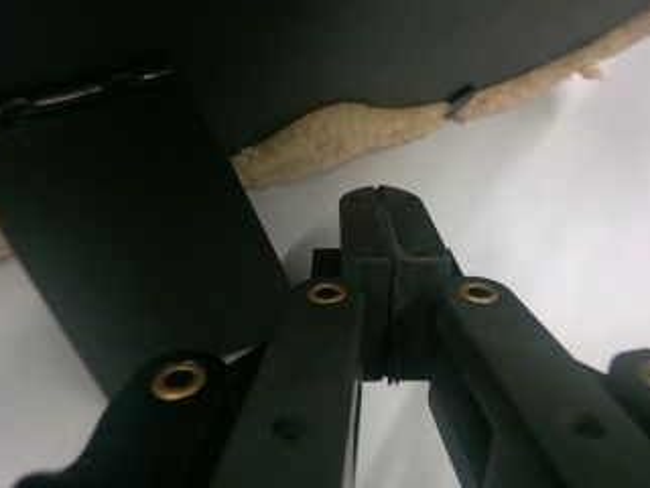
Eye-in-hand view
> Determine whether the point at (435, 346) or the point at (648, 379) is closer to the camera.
The point at (648, 379)
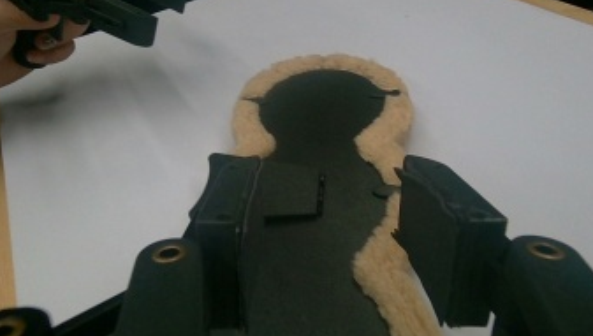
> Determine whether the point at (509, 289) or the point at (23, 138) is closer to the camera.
The point at (509, 289)
